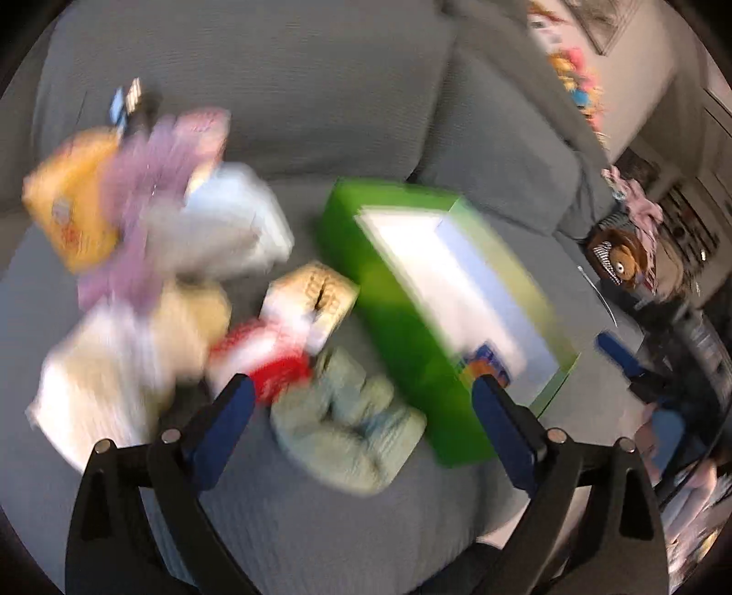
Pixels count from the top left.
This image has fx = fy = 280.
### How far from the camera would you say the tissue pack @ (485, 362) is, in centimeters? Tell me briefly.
The camera sees the tissue pack @ (485, 362) at a depth of 23.5 centimeters.

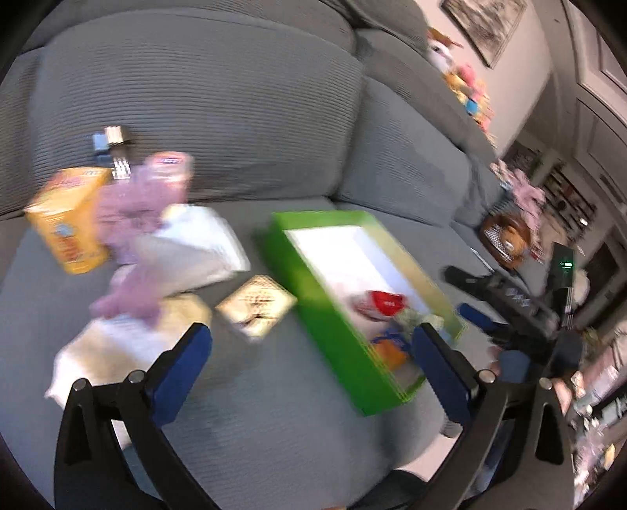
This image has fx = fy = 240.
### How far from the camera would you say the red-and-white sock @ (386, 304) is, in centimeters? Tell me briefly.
The camera sees the red-and-white sock @ (386, 304) at a depth of 31.9 centimeters.

